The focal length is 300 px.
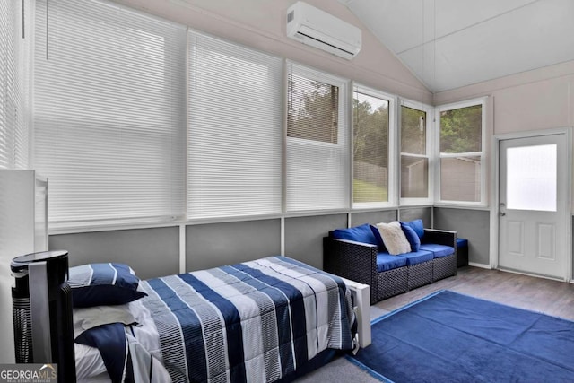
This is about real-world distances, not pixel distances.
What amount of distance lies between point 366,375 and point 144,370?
4.76 feet

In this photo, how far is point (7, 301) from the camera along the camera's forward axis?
0.96m

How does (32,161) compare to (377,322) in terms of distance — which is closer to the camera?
(32,161)

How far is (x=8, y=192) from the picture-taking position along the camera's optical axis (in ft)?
3.26

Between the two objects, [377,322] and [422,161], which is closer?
[377,322]

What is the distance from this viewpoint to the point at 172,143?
270 cm

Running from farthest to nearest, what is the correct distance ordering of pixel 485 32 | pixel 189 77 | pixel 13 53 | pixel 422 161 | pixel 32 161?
pixel 422 161, pixel 485 32, pixel 189 77, pixel 32 161, pixel 13 53

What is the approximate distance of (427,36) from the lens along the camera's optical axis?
4.29 metres

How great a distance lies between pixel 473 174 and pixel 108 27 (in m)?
5.30

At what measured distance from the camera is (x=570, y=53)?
3.97 m

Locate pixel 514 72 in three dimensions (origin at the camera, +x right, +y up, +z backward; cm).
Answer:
(338, 177, -447)

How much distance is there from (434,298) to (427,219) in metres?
2.18

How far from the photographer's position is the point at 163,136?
266 centimetres

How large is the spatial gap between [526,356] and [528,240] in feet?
9.28

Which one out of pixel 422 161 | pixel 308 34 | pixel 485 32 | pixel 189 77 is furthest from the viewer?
pixel 422 161

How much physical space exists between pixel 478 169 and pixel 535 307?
7.73ft

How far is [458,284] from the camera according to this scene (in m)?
4.01

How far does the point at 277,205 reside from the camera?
340 centimetres

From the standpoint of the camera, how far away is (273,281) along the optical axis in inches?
91.0

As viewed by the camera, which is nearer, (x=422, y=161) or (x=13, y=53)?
(x=13, y=53)

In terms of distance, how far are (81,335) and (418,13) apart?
15.5 feet

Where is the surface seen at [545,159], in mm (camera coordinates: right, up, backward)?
(3708, 463, -4312)

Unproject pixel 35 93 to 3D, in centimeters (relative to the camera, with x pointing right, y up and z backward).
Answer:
(-177, 69, -212)
